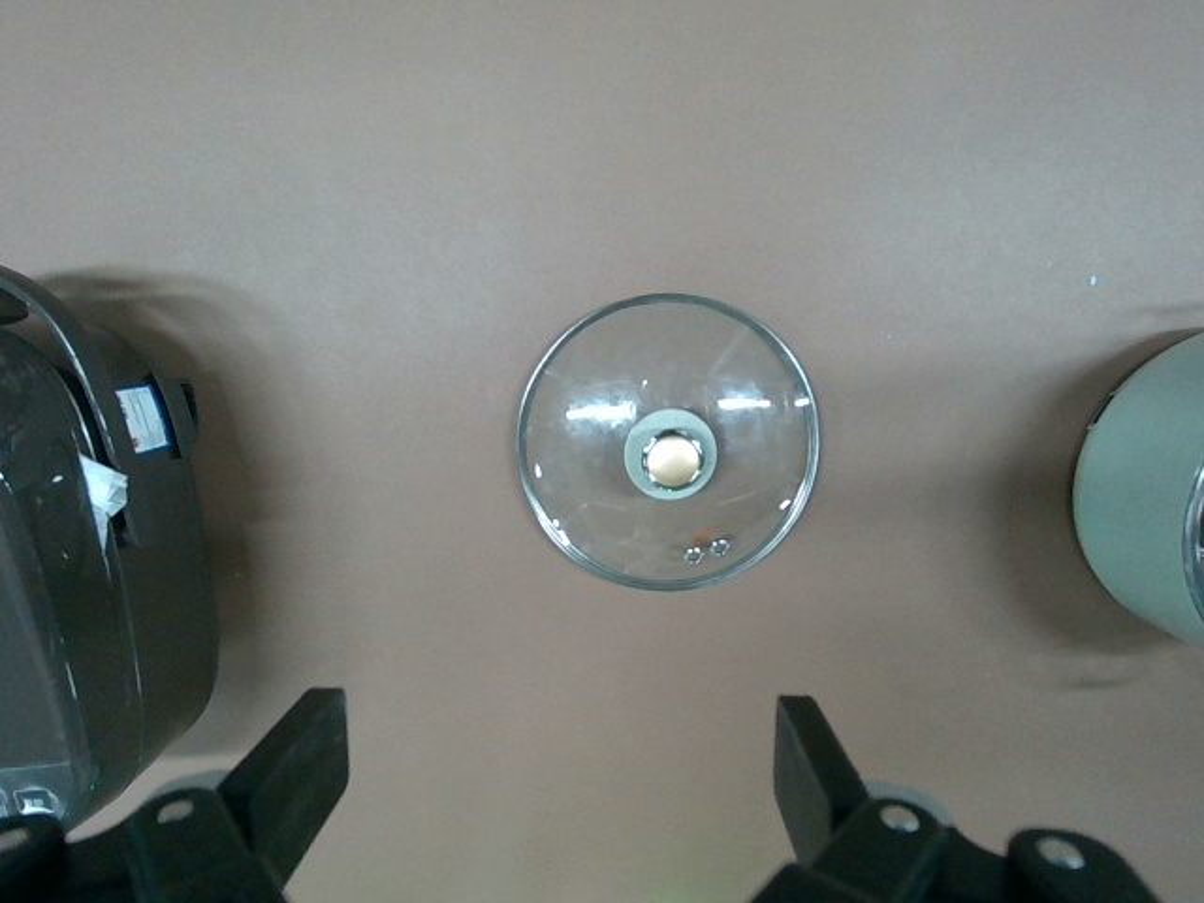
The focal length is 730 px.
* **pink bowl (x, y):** Can't see any pink bowl
